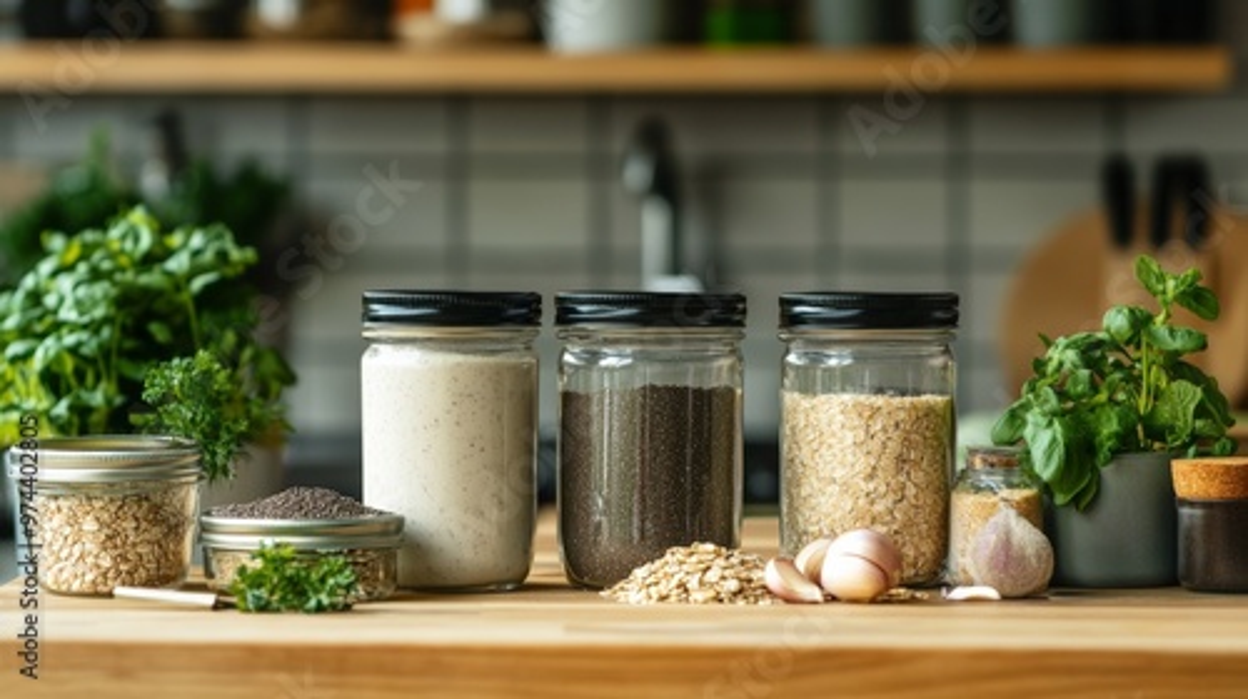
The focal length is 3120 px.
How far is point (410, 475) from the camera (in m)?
1.468
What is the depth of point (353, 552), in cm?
142.3
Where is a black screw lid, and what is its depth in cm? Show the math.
Location: (650, 310)
Opposite edges: (555, 308), (745, 310)
Size in the image = √((745 - 555)² + (310 - 308)²) = 190 px
Physical size ≈ 8.9 cm
Depth = focal length · physical size / size in the image = 3120 · 8.9 / 190 = 146.1 cm
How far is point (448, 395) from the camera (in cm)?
146.3
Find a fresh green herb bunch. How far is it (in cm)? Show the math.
Location: (1121, 390)
Opposite edges: (1032, 465), (1219, 310)
Size in the image = √((1219 - 1032)² + (465 - 310)²) = 243 px
Physical size ≈ 11.6 cm
Depth = focal length · physical size / size in the image = 3120 · 11.6 / 243 = 148.9 cm
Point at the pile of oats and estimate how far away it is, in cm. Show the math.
Location: (695, 577)
Opposite edges: (602, 592), (762, 575)
Size in the image = √((762 - 602)² + (592 - 575)²) = 161 px
Physical size ≈ 7.4 cm
Depth = focal length · physical size / size in the image = 3120 · 7.4 / 161 = 143.4 cm
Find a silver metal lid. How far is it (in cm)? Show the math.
Location: (303, 532)
Opposite edges: (200, 532), (400, 532)
Size in the image = 400 - 200 = 200 px
Physical size ≈ 9.1 cm
Depth = focal length · physical size / size in the image = 3120 · 9.1 / 200 = 142.0 cm
